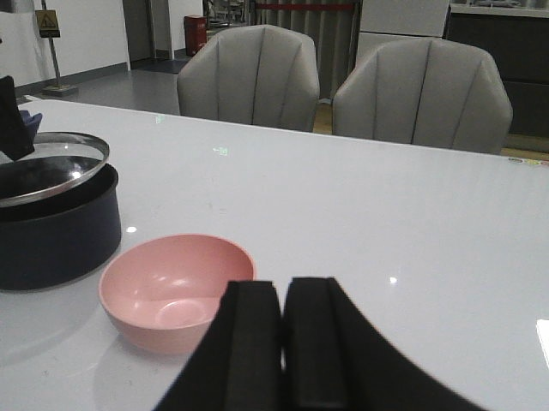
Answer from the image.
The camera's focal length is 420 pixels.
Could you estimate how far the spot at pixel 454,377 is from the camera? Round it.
36 centimeters.

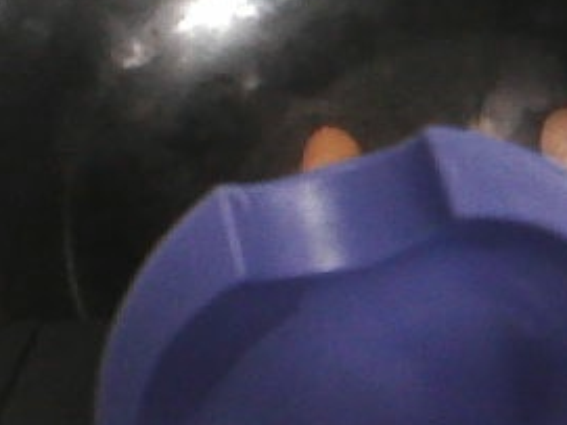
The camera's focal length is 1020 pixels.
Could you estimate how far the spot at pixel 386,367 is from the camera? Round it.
9 centimeters.

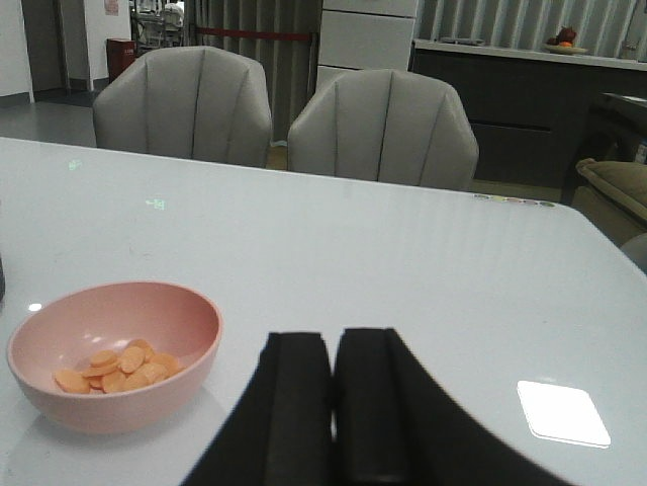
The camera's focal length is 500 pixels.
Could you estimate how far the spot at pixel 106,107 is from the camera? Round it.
129 centimeters.

